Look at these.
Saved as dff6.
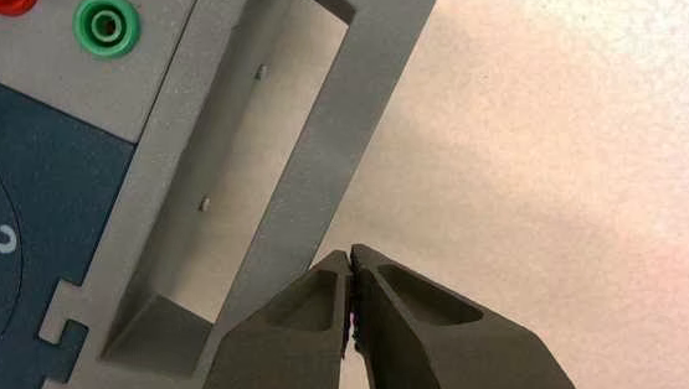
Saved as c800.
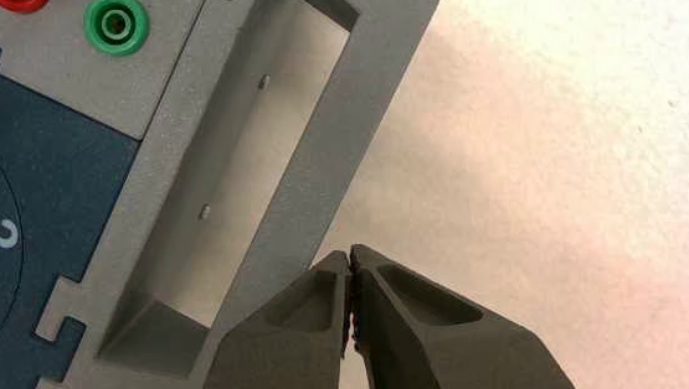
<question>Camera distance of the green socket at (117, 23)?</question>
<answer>It's about 12.1 centimetres away.</answer>
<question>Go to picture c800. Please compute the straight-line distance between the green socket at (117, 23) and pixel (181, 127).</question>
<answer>Straight line: 2.9 centimetres.</answer>
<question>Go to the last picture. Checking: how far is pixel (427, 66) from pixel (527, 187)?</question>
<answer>Roughly 6.2 centimetres.</answer>
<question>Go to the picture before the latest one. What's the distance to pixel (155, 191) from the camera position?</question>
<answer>Pixel (155, 191) sits about 12.2 centimetres away.</answer>
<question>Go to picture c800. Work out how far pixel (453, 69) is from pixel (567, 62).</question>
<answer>4.4 centimetres</answer>
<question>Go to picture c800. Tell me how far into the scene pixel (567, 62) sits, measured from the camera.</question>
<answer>It's roughly 20.6 centimetres from the lens.</answer>
